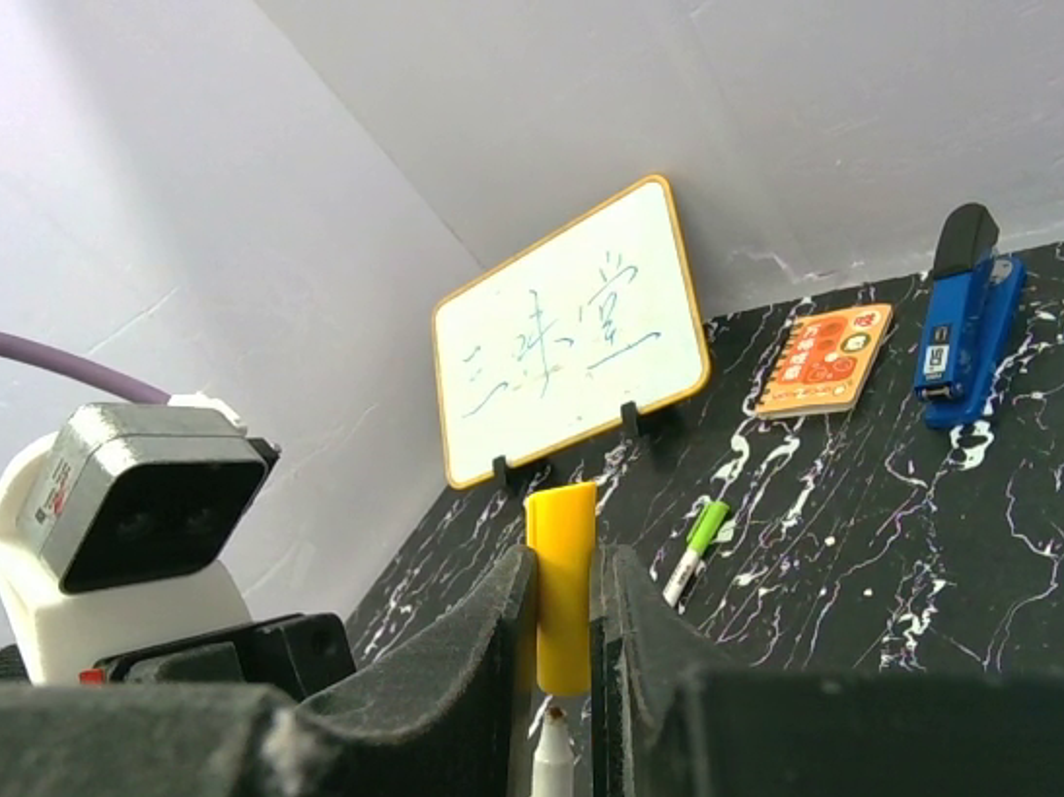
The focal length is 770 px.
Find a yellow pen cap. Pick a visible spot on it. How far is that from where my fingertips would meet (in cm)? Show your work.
Where the fingertips would meet: at (566, 560), depth ~ 14.9 cm
Yellow pen cap: at (561, 586), depth ~ 14.5 cm
Ahead = object depth - fingertip depth = 14.5 - 14.9 = -0.4 cm
Right of the fingertips ~ -0.1 cm
Down from the fingertips ~ 0.4 cm
Total distance = sqrt(ahead**2 + right**2 + down**2) = sqrt((-0.4)**2 + (-0.1)**2 + 0.4**2) = 0.6 cm
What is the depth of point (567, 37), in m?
0.612
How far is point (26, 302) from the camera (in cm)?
62.7
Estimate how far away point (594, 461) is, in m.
0.681
